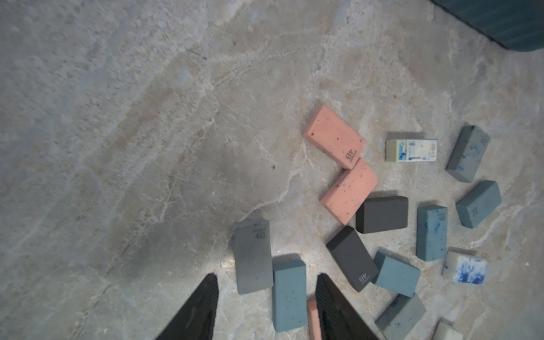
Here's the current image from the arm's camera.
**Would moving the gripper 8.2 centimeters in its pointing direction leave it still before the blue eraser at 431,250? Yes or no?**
no

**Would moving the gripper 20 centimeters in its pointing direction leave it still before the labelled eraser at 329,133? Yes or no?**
no

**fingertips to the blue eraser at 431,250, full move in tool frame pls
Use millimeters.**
right: 145 millimeters, down: 47 millimeters, forward: 59 millimeters

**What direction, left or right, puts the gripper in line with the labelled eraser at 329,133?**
right

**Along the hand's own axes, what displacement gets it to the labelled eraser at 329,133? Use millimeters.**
right: 43 millimeters, up: 50 millimeters, forward: 69 millimeters

